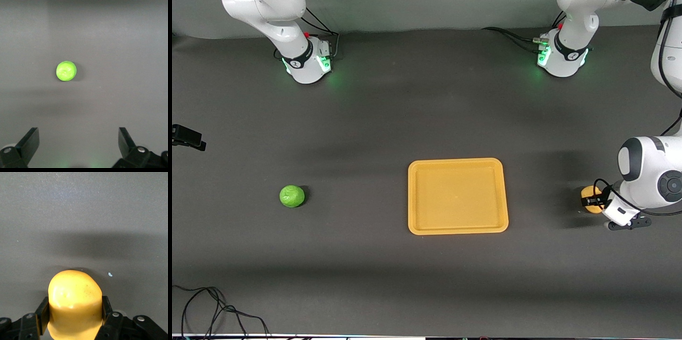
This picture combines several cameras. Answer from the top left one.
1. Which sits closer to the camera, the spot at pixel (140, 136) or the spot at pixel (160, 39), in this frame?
spot at pixel (160, 39)
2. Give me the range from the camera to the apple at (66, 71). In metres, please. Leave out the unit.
0.493
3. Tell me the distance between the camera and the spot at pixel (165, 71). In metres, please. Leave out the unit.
0.557
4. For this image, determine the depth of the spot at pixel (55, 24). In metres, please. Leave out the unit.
0.510
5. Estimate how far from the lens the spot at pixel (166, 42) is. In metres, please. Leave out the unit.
0.529
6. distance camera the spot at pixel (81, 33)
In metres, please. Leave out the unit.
0.519
